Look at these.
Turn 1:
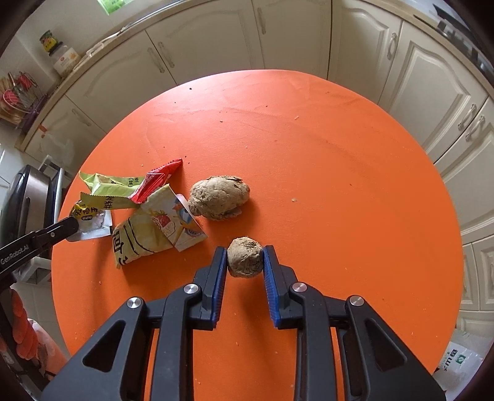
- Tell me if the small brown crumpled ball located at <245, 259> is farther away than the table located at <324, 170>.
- No
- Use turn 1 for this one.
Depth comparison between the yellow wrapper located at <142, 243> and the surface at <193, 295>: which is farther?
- Probably the yellow wrapper located at <142, 243>.
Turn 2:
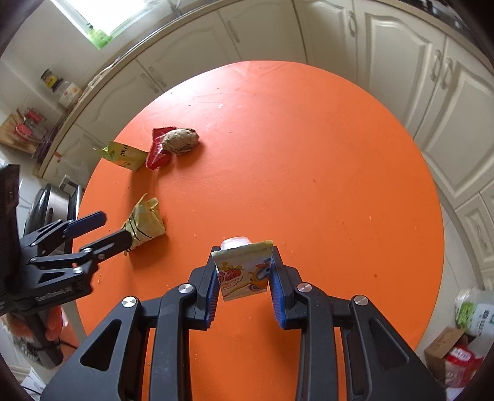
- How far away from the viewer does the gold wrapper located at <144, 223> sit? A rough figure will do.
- 17 cm from the camera.
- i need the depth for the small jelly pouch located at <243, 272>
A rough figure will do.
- Close to 9 cm.
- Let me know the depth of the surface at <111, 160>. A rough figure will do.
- It's about 20 cm away.
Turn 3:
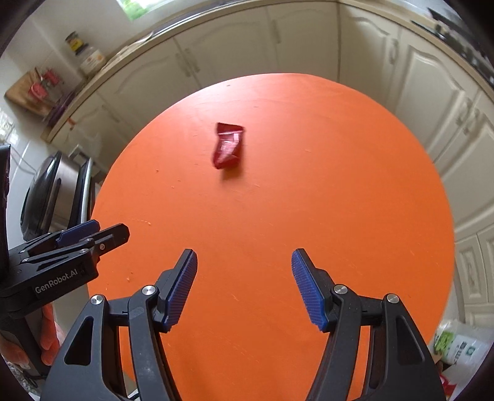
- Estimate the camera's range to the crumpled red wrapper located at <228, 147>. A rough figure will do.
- I'd say 22 cm.
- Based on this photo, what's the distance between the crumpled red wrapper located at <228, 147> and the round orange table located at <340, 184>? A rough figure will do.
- About 13 cm apart.
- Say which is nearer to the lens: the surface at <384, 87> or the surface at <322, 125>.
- the surface at <322, 125>
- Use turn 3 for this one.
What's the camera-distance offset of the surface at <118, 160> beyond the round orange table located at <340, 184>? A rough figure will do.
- Close to 13 cm.
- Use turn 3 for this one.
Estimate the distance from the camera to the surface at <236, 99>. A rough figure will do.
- The depth is 27 cm.
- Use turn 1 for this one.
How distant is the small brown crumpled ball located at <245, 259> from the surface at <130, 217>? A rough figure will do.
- Best guess: 10 cm.
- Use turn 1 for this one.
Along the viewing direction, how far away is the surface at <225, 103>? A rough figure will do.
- Roughly 20 cm from the viewpoint.
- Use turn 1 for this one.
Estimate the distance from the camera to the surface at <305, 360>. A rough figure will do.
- 4 cm or so.
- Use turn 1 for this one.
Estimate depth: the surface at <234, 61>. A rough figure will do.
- Somewhere near 71 cm.
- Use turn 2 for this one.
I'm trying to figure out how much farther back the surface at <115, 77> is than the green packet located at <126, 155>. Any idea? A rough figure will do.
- About 38 cm.
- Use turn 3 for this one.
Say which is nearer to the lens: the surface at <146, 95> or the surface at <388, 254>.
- Going with the surface at <388, 254>.
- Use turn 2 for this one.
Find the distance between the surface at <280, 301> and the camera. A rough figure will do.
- Maybe 7 cm.
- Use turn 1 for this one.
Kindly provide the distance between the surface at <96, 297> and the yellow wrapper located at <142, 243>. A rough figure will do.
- 11 cm or so.
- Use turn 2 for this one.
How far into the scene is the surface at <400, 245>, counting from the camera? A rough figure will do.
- Around 11 cm.
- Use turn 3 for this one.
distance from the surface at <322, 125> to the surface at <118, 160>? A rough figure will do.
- It comes to 36 cm.
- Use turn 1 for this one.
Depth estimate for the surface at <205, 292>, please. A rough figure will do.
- About 8 cm from the camera.
